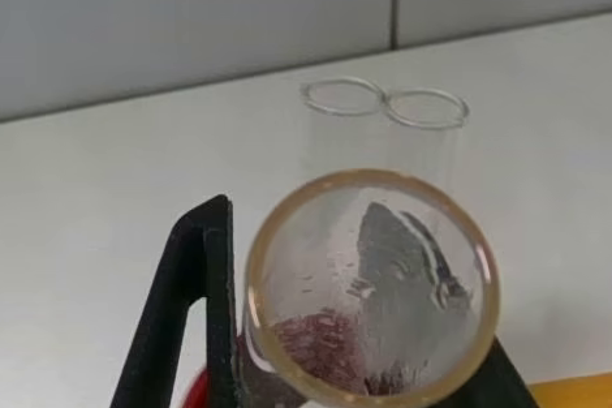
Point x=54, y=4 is 6.7 centimetres above the table.
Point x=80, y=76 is 2.2 centimetres above the table.
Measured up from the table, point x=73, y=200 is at 0.0 centimetres.
